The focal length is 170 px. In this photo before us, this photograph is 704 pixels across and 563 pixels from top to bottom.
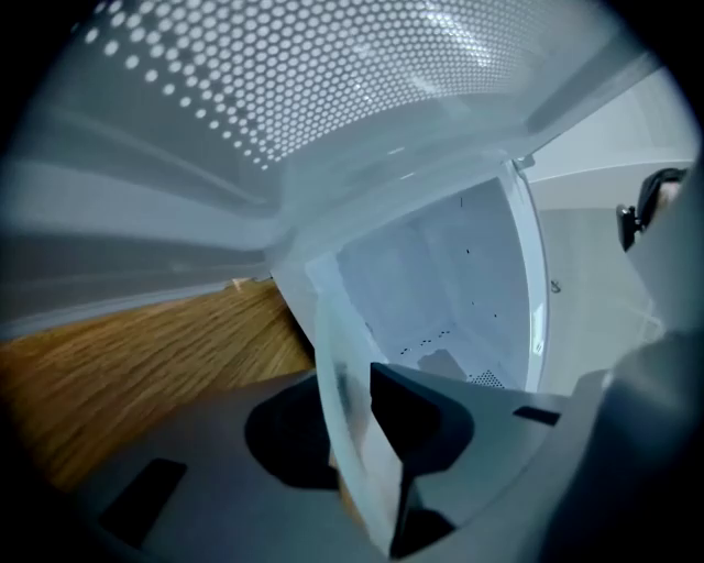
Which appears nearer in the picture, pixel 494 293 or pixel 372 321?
pixel 494 293

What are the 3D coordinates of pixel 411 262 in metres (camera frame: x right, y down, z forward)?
(0.128, -0.044, 0.348)

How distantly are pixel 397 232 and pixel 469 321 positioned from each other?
0.785 feet

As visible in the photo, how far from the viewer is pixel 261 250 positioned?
71mm

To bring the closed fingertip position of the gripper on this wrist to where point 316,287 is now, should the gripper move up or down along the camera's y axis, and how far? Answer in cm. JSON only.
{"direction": "up", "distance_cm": 5.0}

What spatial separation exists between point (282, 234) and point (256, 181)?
0.033 meters

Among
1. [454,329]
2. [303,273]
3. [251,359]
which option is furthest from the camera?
[454,329]

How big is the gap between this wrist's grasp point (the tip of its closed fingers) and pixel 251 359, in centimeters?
7.6

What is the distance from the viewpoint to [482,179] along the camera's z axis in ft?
0.321

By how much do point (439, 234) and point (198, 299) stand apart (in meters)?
0.324

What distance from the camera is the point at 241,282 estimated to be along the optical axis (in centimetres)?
11.2

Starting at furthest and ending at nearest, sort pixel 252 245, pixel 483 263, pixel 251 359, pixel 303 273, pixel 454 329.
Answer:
pixel 454 329, pixel 483 263, pixel 303 273, pixel 251 359, pixel 252 245

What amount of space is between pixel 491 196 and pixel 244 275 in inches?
7.91

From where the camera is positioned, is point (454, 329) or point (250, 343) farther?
point (454, 329)

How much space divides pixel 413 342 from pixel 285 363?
339 mm

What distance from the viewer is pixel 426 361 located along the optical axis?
0.310 meters

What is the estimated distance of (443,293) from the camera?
1.146 feet

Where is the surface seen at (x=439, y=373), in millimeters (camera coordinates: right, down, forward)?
(160, 169, 265)

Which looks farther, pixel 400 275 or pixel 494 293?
pixel 400 275

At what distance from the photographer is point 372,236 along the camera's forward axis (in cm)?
34.5

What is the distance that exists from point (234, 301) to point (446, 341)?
39.0cm

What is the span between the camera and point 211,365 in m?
0.064

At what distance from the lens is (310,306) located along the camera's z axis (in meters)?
0.127

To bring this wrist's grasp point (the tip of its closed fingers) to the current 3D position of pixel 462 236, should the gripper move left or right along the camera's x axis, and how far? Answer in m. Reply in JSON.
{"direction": "right", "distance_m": 0.148}

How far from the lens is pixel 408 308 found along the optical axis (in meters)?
0.372

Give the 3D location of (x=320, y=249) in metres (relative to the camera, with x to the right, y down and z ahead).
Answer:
(-0.022, -0.023, 0.110)

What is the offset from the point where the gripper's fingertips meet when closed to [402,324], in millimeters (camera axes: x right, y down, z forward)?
(109, 49, 273)
